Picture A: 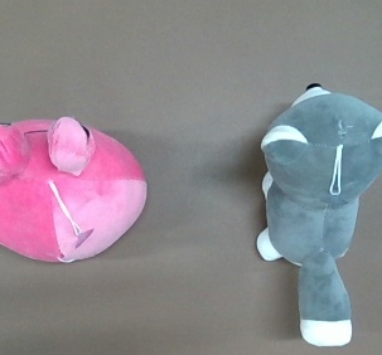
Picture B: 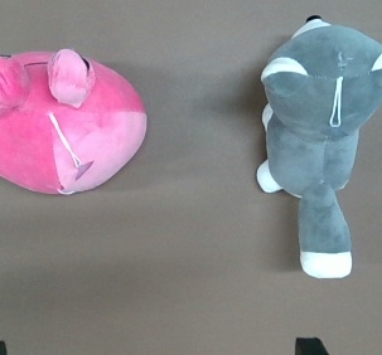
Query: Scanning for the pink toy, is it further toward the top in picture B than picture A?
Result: Yes
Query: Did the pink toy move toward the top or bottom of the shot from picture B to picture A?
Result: Bottom
